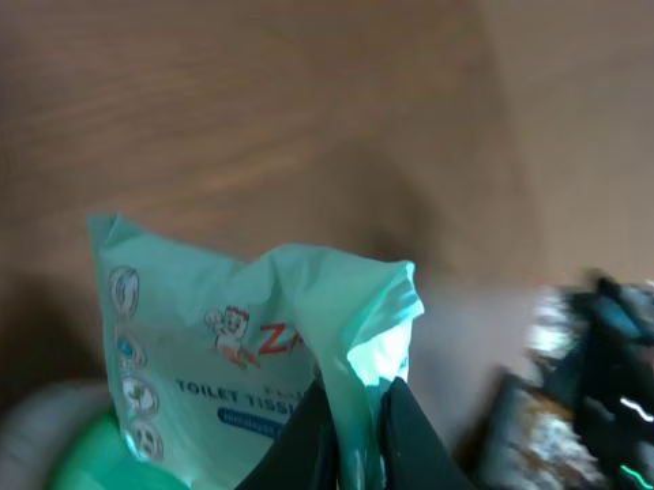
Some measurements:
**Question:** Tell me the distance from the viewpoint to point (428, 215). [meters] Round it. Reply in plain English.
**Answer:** In camera coordinates, point (428, 215) has a depth of 0.50m.

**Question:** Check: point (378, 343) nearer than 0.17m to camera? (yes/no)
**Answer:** Yes

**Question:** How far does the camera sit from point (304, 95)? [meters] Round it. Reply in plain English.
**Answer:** Relative to the camera, point (304, 95) sits at a depth of 0.37m.

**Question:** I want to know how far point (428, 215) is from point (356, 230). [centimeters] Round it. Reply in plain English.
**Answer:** Straight-line distance, point (428, 215) to point (356, 230): 14cm.

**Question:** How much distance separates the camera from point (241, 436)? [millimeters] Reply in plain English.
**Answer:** The distance between the lens and point (241, 436) is 113mm.

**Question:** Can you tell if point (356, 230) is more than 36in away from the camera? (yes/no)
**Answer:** No

